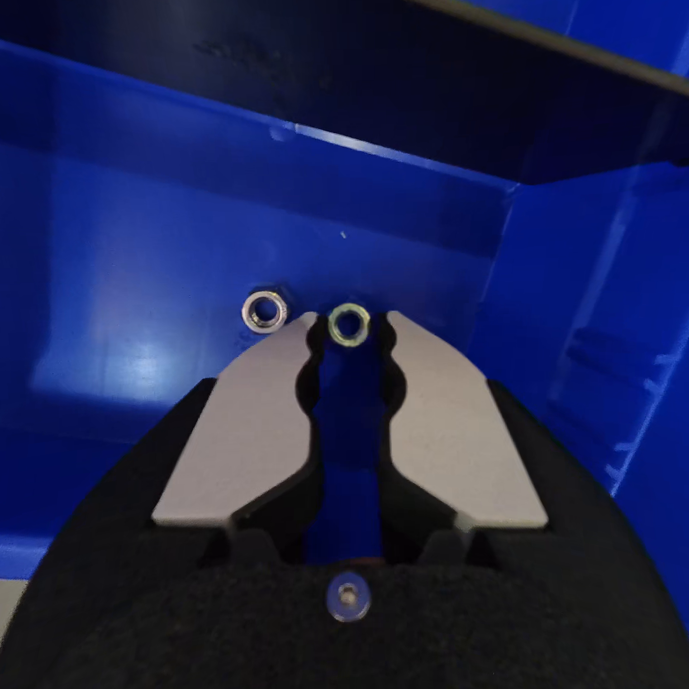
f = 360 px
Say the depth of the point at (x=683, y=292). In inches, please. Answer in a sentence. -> In camera coordinates, the point at (x=683, y=292) has a depth of 3.2 in.
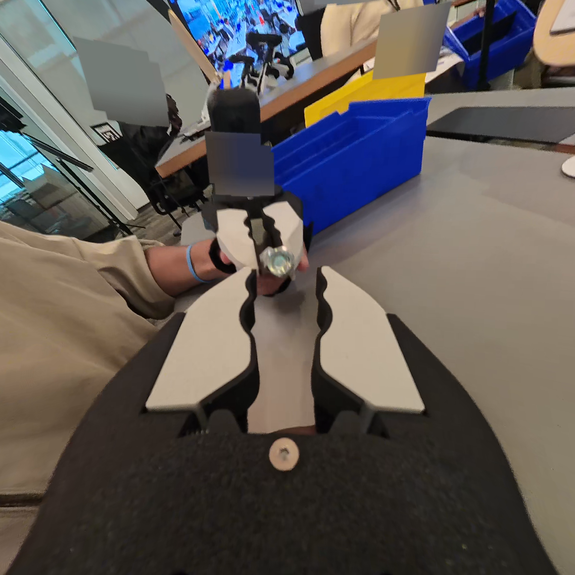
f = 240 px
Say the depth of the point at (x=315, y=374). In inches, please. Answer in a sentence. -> In camera coordinates, the point at (x=315, y=374) has a depth of 2.9 in.
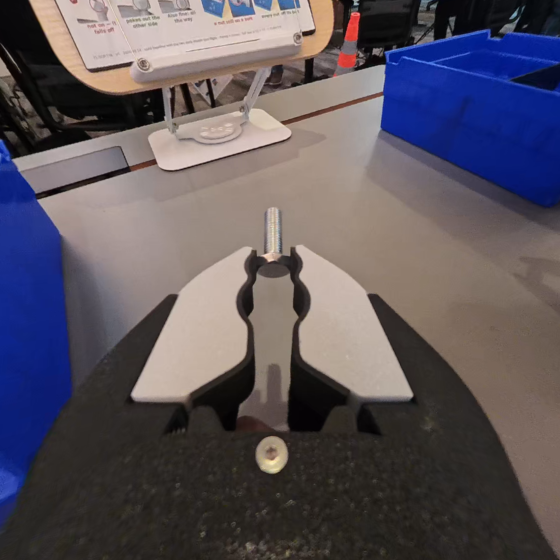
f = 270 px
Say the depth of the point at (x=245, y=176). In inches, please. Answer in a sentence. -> In camera coordinates, the point at (x=245, y=176) has a depth of 14.6 in.
